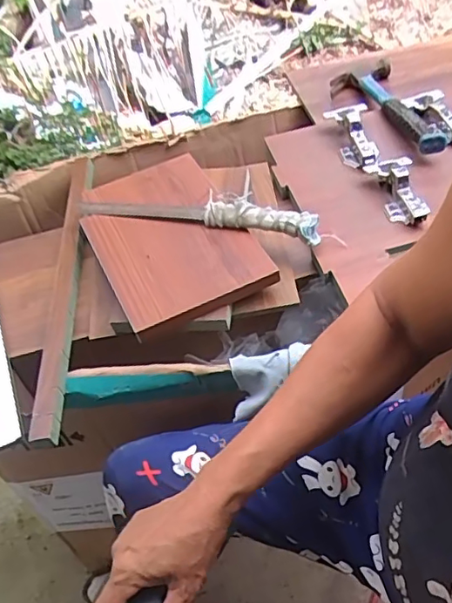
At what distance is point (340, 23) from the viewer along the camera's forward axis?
2132 mm

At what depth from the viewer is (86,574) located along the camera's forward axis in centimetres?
92.6

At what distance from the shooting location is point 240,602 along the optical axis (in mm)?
869

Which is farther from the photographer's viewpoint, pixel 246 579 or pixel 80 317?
pixel 246 579

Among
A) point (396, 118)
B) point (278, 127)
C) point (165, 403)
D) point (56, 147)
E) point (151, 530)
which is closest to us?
point (151, 530)

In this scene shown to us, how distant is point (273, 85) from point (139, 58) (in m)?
0.453

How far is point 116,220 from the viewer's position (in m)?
0.692

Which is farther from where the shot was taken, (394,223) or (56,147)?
(56,147)

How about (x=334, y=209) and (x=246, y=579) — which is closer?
(x=334, y=209)

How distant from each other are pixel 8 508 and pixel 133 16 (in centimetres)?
144.1

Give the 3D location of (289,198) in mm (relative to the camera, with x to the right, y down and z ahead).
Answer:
(85, -126, 738)

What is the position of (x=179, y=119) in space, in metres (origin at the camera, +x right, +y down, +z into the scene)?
(-0.135, -0.554, 1.945)

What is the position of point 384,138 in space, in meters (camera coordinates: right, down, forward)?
(0.211, -0.206, 0.757)

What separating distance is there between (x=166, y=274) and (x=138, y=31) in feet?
4.853

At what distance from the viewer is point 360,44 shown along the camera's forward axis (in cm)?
215.7

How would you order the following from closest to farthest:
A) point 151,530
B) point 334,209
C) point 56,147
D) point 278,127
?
point 151,530
point 334,209
point 278,127
point 56,147

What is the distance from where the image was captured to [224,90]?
6.648ft

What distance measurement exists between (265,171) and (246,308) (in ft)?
0.806

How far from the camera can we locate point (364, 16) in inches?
86.03

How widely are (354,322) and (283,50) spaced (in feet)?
6.290

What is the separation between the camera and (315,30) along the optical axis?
2098mm

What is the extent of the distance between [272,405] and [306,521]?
14.4 centimetres

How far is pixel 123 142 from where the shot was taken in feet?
6.099
